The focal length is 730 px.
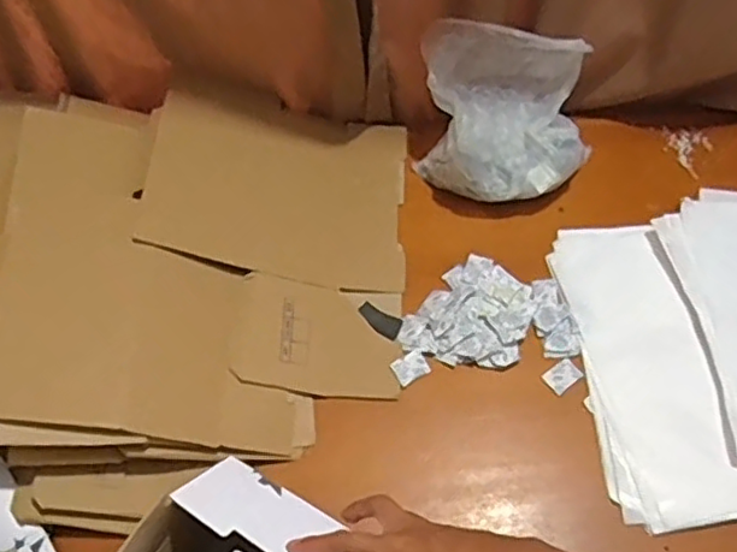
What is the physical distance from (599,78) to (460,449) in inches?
21.00

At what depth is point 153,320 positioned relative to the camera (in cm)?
78.3

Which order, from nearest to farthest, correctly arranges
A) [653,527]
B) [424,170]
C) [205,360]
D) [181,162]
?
[653,527] → [205,360] → [181,162] → [424,170]

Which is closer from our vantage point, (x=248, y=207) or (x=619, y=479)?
(x=619, y=479)

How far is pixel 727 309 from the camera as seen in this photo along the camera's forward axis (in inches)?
32.73

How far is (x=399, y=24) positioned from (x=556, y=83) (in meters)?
0.211

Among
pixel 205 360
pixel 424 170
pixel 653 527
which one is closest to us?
pixel 653 527

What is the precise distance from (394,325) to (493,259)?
0.149 m

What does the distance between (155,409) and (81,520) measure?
12.8 centimetres

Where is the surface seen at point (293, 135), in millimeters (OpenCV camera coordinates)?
(-98, -183, 981)

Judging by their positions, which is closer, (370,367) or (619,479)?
(619,479)

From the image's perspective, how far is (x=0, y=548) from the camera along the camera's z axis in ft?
2.262

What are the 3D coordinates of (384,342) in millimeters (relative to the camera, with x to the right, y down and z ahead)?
(19, 76, 830)

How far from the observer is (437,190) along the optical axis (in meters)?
0.956

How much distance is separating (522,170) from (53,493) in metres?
0.632

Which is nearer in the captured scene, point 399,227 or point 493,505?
point 493,505

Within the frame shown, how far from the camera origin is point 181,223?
2.761 feet

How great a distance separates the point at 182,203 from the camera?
2.800 ft

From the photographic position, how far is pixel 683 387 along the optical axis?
2.559 feet

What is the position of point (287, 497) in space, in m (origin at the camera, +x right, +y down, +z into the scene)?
(-0.070, 0.192, 0.625)

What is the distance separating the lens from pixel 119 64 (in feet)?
3.018

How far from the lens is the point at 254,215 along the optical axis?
873 millimetres

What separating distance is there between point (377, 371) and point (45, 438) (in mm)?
338
